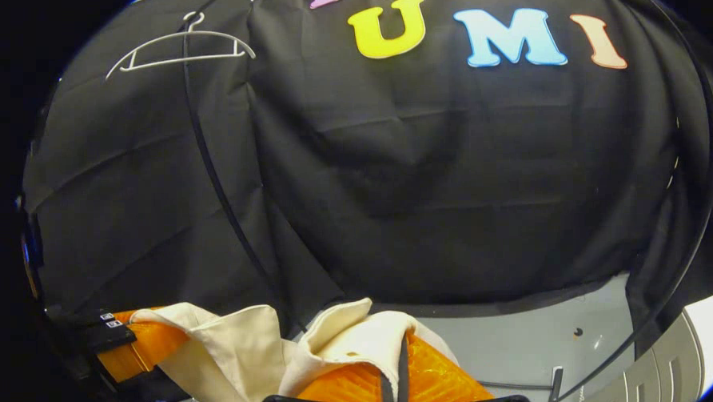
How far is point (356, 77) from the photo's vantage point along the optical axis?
2.508ft

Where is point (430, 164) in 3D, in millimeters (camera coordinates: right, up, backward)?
(224, 131, -757)

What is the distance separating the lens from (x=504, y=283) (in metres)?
0.809

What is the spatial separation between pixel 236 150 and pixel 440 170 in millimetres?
724

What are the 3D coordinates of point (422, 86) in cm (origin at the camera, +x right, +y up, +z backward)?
(18.8, 41.2, -70.4)

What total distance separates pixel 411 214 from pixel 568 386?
87.4cm

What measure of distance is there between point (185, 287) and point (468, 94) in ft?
3.743

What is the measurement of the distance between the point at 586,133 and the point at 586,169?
0.140 m

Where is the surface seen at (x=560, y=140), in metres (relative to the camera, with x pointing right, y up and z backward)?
(0.623, 0.240, -0.590)

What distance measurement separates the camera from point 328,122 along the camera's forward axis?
826mm

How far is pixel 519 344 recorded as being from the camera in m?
0.618

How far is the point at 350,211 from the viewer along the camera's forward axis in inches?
35.13

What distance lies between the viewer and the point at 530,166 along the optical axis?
0.653m

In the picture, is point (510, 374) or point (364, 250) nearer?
point (510, 374)

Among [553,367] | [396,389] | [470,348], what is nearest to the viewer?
[396,389]

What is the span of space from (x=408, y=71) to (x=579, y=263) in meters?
1.020

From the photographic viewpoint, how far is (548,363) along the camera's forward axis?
481mm

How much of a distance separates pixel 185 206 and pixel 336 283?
709 mm

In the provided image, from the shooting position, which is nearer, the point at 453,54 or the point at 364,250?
the point at 453,54

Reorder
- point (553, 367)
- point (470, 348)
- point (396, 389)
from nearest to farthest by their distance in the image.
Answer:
point (396, 389), point (553, 367), point (470, 348)

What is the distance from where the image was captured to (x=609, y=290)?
592mm

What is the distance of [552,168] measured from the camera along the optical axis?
627 millimetres

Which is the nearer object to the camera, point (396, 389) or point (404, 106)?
point (396, 389)
